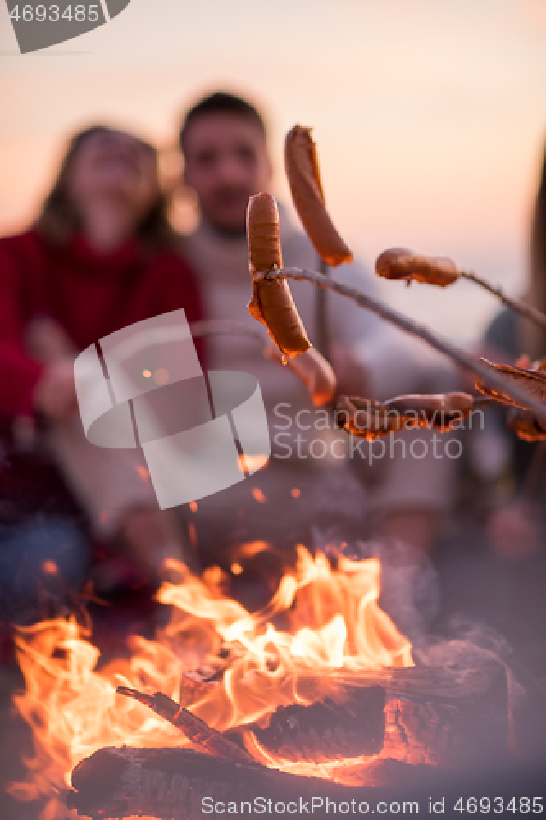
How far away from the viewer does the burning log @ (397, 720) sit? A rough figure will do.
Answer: about 79 cm
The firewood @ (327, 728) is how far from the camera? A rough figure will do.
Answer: about 78 cm
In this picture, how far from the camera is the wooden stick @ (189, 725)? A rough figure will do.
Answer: about 80 cm
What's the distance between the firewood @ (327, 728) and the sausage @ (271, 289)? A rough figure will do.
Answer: about 53 cm
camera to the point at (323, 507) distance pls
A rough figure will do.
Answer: about 119 cm
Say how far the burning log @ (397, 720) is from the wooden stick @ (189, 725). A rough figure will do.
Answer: about 24 cm
